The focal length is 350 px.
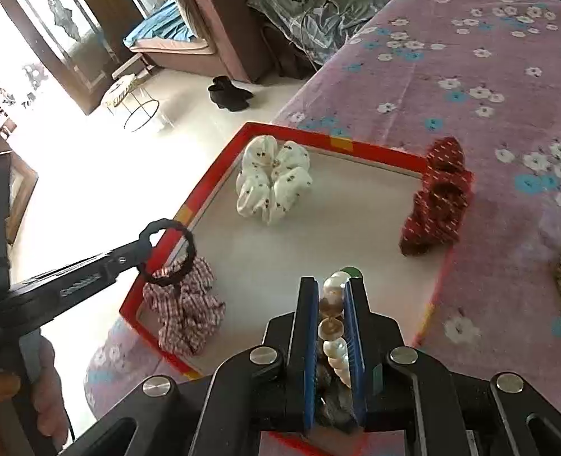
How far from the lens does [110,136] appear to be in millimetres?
2446

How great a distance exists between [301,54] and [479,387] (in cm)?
177.2

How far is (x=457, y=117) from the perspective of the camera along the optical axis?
1.091ft

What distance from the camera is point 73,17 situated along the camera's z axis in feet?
7.821

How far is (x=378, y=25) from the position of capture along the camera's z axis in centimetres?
47.0

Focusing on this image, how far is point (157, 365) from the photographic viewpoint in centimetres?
31.8

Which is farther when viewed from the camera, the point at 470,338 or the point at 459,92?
the point at 459,92

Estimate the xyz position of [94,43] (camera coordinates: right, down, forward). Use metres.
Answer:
(-1.901, -1.721, 2.674)

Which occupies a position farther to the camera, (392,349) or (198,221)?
(198,221)

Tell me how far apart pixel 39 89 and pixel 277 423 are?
4213mm

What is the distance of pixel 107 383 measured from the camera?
32.7 centimetres

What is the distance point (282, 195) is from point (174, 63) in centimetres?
256.4

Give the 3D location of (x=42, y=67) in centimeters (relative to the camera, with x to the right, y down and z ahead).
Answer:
(-243.0, -147.4, 254.1)

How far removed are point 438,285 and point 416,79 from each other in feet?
0.902

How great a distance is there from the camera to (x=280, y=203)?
1.032ft

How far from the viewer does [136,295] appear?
342mm

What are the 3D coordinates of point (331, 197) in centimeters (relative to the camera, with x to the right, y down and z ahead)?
(4.9, -3.0, 33.2)

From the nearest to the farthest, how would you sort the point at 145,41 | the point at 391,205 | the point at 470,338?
the point at 470,338
the point at 391,205
the point at 145,41

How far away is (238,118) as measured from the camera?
1.827m

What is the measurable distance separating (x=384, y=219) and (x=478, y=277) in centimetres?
9.9

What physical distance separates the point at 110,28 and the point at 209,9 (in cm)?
196.6

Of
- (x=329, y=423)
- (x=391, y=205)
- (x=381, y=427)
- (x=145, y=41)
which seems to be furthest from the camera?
(x=145, y=41)
